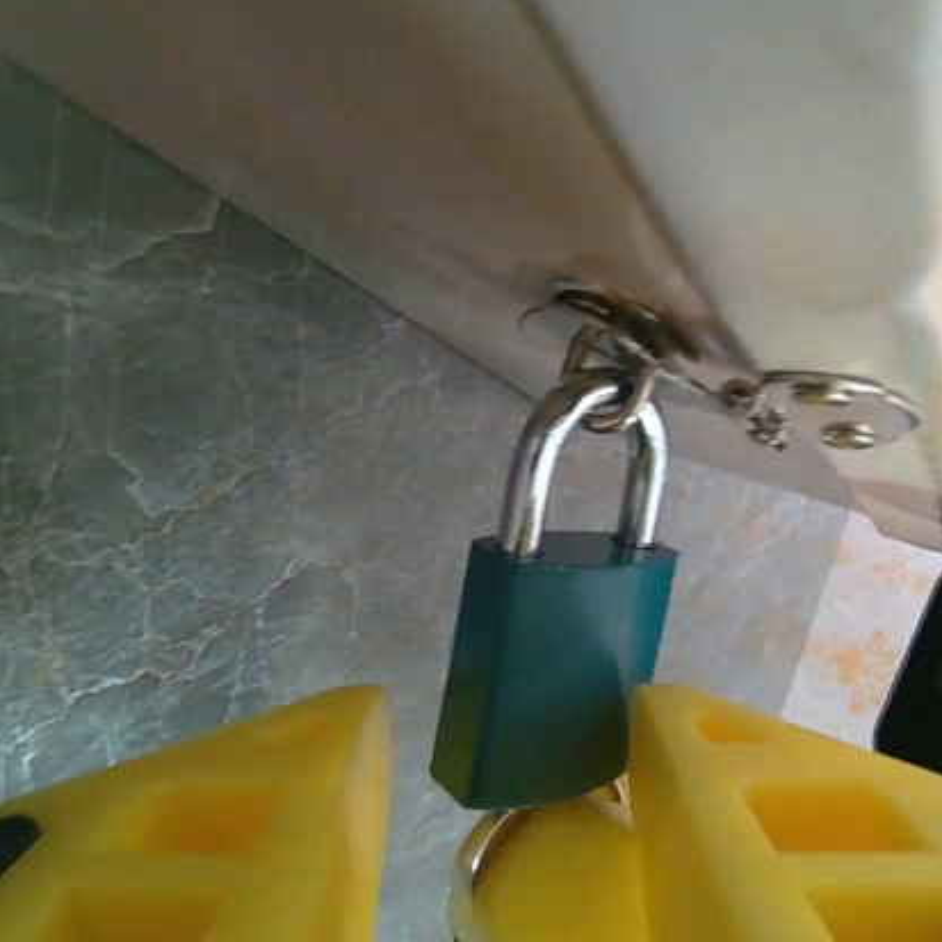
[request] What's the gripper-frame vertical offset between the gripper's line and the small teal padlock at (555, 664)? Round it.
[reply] 0.01 m up relative to the gripper axis.
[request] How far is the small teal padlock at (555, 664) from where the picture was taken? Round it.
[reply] It's about 0.09 m away.
